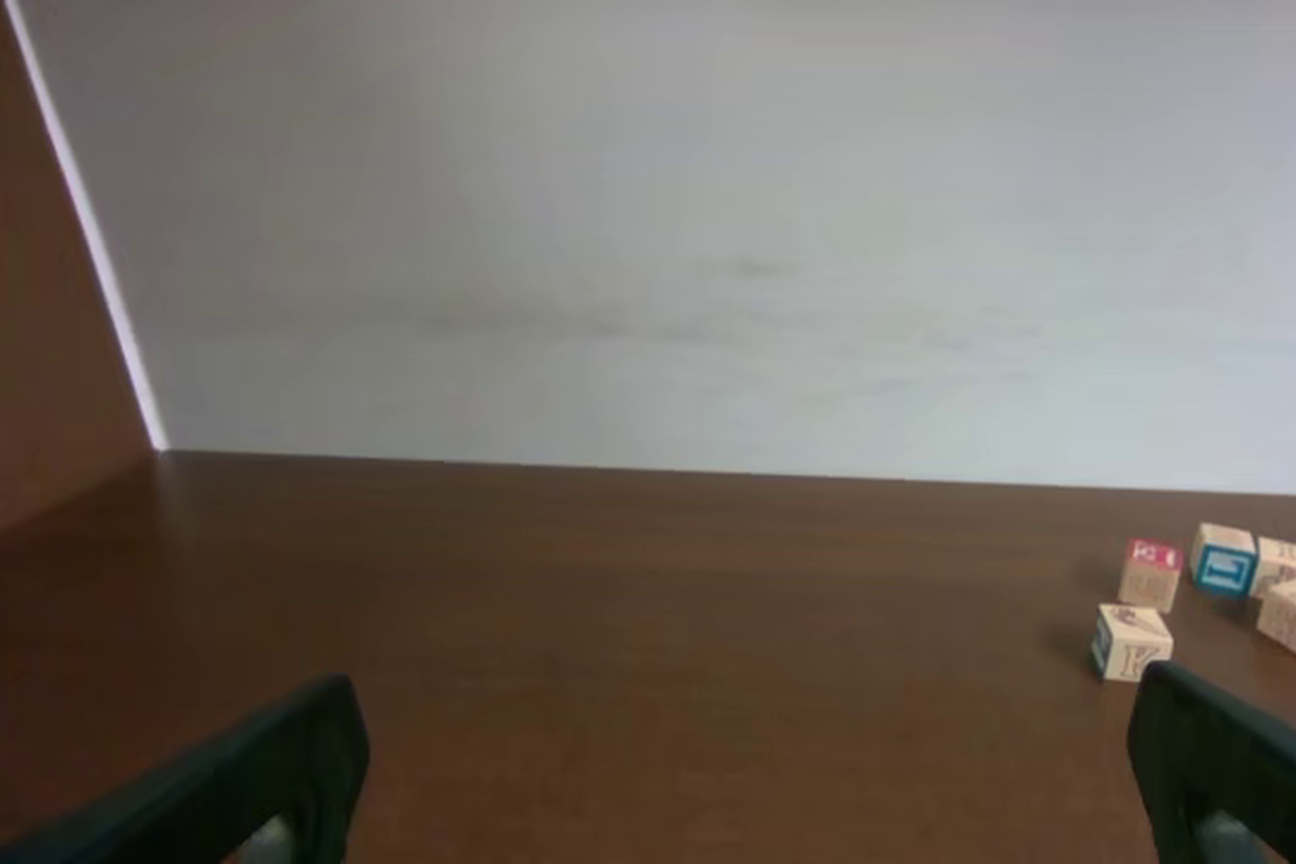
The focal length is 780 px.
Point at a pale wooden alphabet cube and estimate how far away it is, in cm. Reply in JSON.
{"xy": [1131, 639], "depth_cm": 40.5}
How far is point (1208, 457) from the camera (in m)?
0.629
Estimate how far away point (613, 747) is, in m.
0.370
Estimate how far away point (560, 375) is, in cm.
63.9
